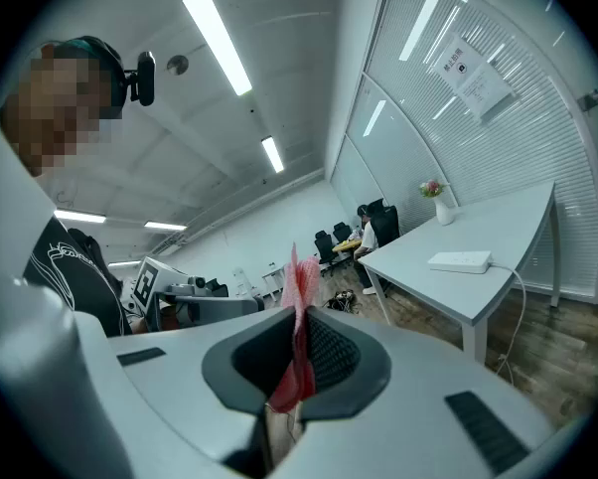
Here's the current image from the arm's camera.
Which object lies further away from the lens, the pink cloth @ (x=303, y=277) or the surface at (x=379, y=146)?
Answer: surface at (x=379, y=146)
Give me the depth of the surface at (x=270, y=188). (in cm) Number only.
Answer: 481.1
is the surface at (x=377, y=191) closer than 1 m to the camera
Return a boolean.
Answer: False
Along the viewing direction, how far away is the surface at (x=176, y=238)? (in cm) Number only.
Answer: 470.5
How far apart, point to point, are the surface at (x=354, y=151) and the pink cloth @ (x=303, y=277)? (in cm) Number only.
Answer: 294.3
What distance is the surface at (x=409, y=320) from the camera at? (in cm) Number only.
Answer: 117.5
